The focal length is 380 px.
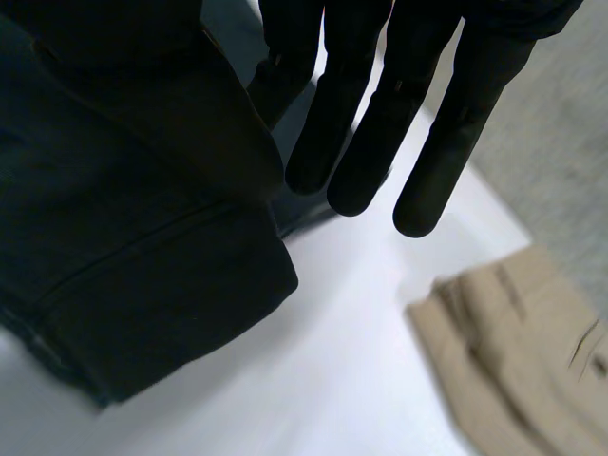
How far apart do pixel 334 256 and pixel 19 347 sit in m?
0.20

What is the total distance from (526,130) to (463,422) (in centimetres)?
49.9

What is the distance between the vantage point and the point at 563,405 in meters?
0.29

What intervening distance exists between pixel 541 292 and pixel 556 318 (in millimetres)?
26

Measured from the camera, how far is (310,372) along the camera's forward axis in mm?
225

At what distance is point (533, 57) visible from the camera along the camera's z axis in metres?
0.56

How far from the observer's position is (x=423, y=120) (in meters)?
0.63

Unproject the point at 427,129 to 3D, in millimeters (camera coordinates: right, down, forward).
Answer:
(209, -158, 619)

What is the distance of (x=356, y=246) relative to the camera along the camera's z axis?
1.055 feet

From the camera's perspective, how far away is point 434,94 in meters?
0.66

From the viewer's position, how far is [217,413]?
0.18 metres

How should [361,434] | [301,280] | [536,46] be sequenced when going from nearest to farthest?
[361,434] → [301,280] → [536,46]

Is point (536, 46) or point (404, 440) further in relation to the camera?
point (536, 46)

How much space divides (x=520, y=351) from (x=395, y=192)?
0.652ft

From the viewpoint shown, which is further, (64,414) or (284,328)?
(284,328)

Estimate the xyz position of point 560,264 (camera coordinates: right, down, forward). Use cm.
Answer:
(43.5, 6.6, 61.9)

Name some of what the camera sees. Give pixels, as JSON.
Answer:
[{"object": "dark cloth", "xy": [124, 286]}]

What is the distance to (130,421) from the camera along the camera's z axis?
16.0 centimetres
